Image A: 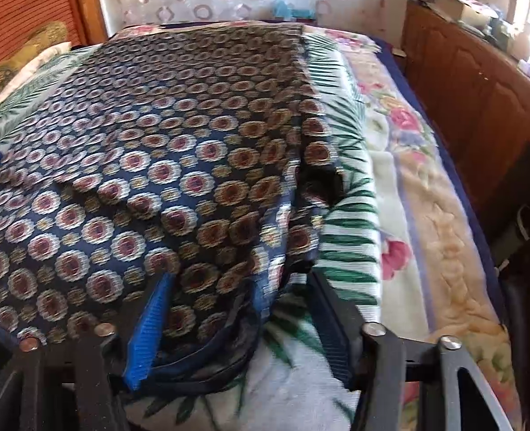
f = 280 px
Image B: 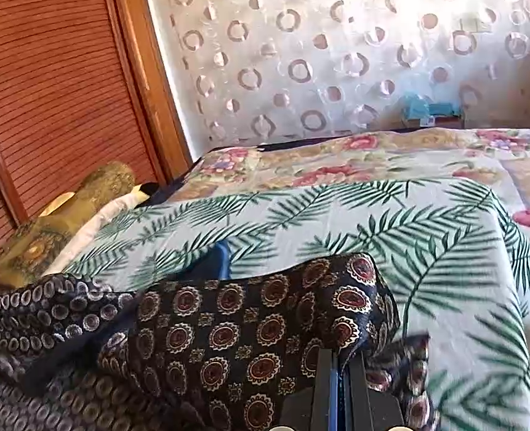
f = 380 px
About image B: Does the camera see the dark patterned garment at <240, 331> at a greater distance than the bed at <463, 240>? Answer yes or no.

no

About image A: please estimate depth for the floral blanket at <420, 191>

I'd say 48.0 cm.

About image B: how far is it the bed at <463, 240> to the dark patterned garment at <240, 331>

Estimated: 19.7 cm.

